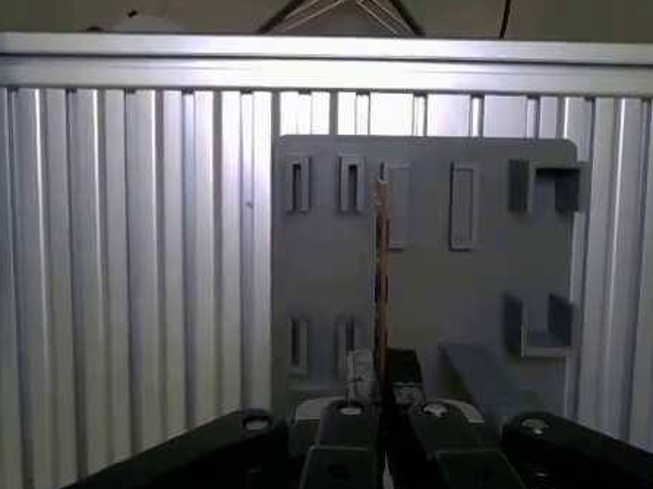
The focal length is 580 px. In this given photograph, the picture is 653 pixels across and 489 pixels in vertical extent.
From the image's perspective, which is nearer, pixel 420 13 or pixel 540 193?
pixel 540 193

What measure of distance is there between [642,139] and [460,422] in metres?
0.355

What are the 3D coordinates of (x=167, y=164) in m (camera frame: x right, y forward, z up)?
(-0.108, 0.393, 0.055)

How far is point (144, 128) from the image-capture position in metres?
0.389

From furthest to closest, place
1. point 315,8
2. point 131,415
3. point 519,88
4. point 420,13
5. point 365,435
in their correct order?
point 420,13 > point 315,8 > point 131,415 > point 519,88 > point 365,435

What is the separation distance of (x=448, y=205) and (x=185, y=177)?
18.1 cm

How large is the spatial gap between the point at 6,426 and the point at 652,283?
0.472 meters

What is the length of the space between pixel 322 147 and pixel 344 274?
3.44 inches

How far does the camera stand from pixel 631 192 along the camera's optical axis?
1.309ft

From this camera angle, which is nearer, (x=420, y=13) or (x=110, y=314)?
(x=110, y=314)

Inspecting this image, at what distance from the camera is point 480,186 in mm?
387

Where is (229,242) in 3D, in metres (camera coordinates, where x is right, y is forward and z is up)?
(-0.067, 0.401, 0.002)

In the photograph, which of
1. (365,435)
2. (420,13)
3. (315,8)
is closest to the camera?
(365,435)

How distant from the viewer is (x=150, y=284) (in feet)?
1.329

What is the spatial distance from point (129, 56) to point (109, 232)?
0.120 metres

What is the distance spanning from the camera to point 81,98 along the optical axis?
38.5cm

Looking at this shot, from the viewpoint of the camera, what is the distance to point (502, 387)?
32.6 centimetres

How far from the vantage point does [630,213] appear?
401 millimetres

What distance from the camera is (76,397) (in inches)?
16.50

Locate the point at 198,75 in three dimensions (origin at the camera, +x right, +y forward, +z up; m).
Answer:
(-0.086, 0.384, 0.114)

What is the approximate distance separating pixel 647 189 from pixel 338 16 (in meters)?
0.724

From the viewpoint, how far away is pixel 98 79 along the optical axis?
0.383 metres

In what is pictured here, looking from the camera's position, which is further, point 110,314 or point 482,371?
point 110,314
